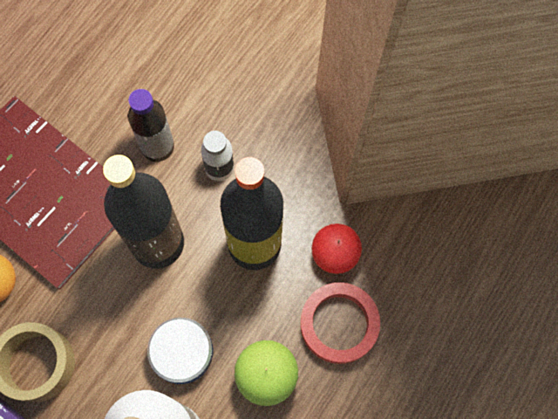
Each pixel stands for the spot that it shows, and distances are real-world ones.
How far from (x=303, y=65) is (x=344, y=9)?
34.9 centimetres

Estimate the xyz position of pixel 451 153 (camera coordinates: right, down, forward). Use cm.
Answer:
(21.9, -7.1, 98.3)

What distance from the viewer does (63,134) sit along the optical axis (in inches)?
44.37

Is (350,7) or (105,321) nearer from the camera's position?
(350,7)

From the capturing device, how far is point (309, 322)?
40.97 inches

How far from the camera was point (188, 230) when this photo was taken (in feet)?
3.615

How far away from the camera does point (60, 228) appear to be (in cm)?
108.4

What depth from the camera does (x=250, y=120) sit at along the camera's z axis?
1.153 m

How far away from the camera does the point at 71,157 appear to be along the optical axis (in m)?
1.116

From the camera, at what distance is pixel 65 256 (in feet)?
3.518

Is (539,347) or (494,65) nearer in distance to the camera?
(494,65)

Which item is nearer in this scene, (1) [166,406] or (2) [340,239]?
(1) [166,406]

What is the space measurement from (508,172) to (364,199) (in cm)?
21.0

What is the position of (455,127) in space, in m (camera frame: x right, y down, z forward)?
(0.205, -0.095, 0.899)

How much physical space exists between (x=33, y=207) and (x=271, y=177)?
340mm

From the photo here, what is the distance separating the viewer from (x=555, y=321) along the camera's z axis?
106.9cm

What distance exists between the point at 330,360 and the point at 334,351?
0.042 ft
